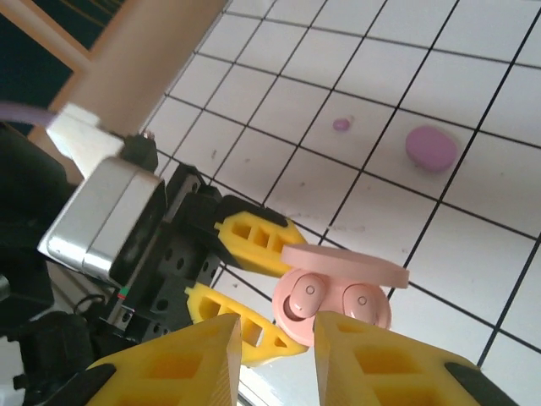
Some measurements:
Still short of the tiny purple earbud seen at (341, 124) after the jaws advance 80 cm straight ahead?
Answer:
No.
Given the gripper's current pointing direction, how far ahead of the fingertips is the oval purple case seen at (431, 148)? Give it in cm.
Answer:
30.6
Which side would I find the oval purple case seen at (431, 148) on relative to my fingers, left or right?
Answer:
right
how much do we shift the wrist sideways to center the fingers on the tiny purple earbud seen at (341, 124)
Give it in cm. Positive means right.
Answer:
9.4
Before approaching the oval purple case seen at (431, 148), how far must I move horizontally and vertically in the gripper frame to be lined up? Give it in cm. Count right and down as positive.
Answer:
(18.3, 3.9)
